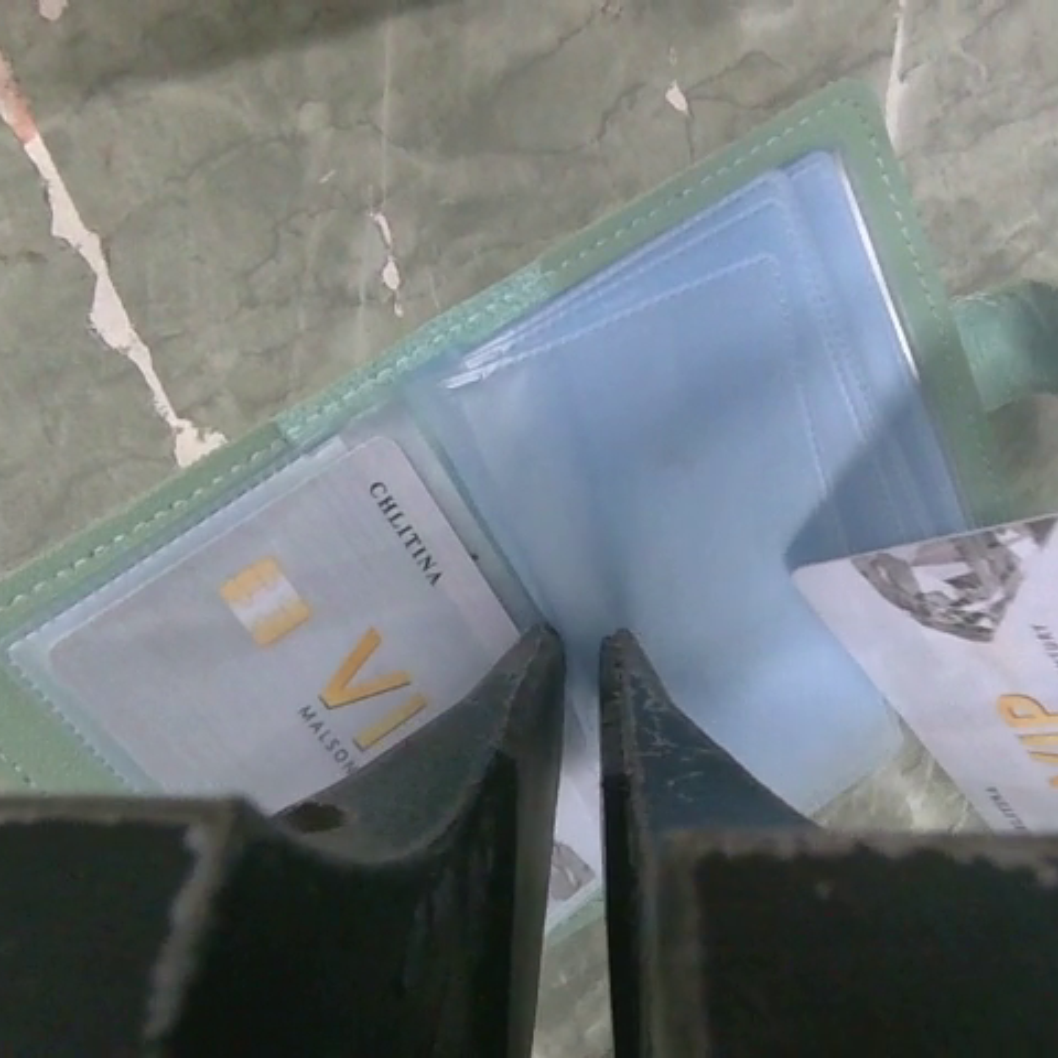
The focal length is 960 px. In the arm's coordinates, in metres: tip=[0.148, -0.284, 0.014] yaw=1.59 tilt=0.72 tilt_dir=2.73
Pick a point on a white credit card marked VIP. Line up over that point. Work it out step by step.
White credit card marked VIP: at (1021, 627)
Spot straight below the gripper: (563, 628)
Offset right in the picture ≈ 0.060 m
Offset up in the picture ≈ 0.007 m
Picture right, in the arm's axes = (cos(yaw), sin(yaw)) = (cos(1.59), sin(1.59)) = (-0.019, 1.000)
Picture up, in the arm's axes = (-sin(yaw), cos(yaw)) = (-1.000, -0.019)
Move = offset right × picture right + offset up × picture up = 0.060 × (-0.019, 1.000) + 0.007 × (-1.000, -0.019) = (-0.008, 0.060) m
New position = tip + move = (0.148, -0.284) + (-0.008, 0.060) = (0.140, -0.224) m
Distance to move = √((-0.008)² + 0.060²) = 0.061 m
Already lined up (within 0.02 m)? 0.061 ≥ 0.02, so no
